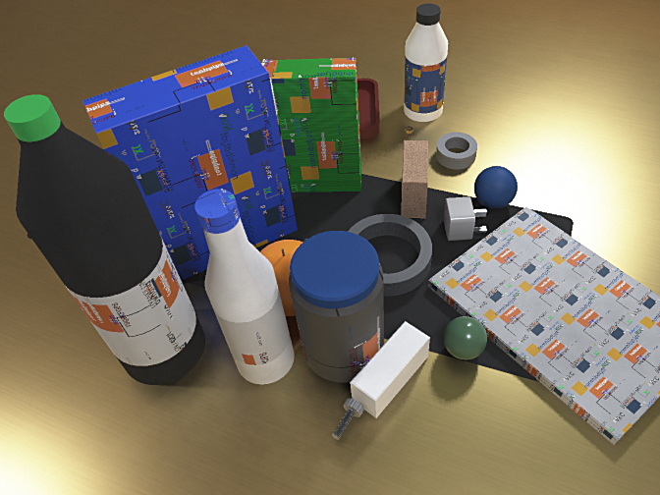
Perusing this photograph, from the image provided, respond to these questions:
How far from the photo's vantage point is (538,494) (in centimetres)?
51.3

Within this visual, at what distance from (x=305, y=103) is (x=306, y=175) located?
10.9 centimetres

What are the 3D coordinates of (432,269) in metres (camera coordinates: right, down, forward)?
(0.117, 0.025, 0.676)

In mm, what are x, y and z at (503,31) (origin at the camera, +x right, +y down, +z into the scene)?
(285, -355, 975)

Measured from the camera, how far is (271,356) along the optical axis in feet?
1.858

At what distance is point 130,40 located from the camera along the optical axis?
1.041m

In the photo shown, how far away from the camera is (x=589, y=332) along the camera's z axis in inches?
23.38

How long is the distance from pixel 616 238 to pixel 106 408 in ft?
1.923

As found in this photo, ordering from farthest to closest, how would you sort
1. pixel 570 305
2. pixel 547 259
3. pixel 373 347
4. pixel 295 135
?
pixel 295 135, pixel 547 259, pixel 570 305, pixel 373 347

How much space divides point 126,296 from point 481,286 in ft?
1.185

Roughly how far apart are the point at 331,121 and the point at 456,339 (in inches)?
11.10

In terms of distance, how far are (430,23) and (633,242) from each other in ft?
1.179

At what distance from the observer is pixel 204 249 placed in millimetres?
678

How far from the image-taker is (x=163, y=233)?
632mm

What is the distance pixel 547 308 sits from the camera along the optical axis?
61.5 centimetres

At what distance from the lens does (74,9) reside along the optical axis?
3.698 ft

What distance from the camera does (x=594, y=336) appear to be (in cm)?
59.1

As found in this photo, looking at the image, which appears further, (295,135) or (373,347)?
(295,135)

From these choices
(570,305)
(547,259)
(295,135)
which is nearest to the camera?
(570,305)

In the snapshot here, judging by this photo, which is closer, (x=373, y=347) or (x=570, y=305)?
(x=373, y=347)

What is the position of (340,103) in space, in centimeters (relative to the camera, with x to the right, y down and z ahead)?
(1.1, -15.9, 66.0)

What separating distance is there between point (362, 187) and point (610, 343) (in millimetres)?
345
